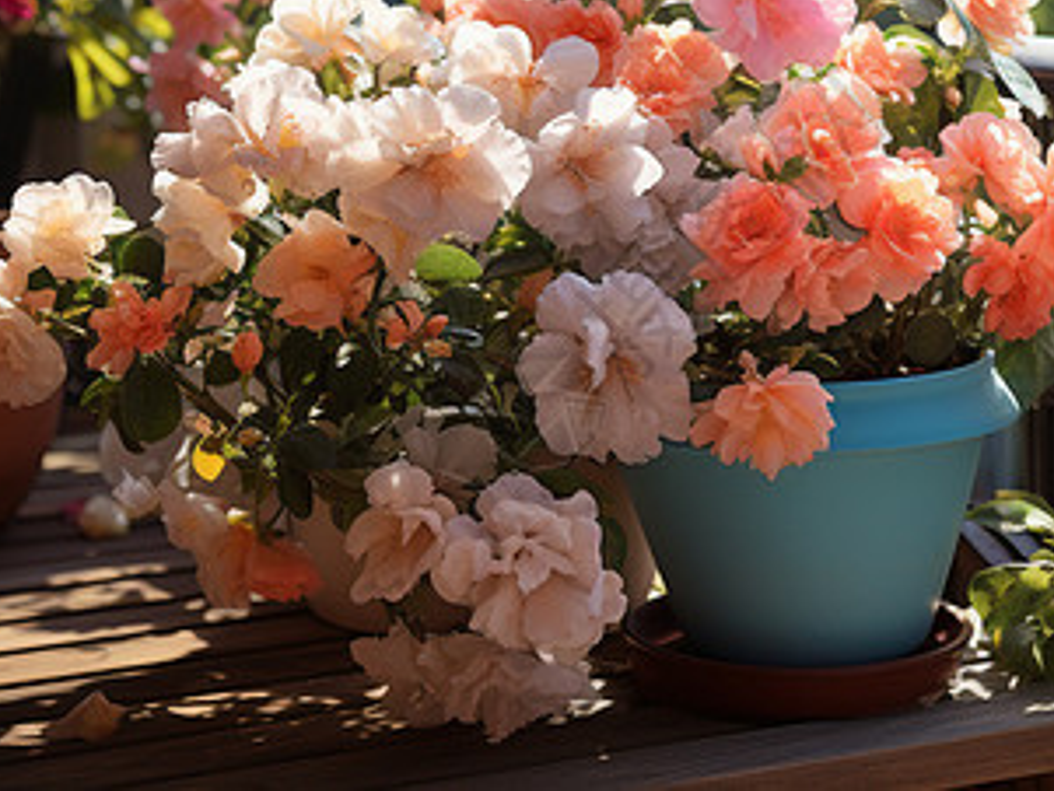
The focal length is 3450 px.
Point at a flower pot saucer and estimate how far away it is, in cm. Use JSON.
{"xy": [786, 684], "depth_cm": 185.6}
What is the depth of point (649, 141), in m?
1.820
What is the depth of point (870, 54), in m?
1.915
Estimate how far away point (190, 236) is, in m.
1.787
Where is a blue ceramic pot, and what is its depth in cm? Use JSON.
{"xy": [824, 526], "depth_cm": 184.0}
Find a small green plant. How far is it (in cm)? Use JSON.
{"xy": [1052, 593], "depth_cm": 192.4}
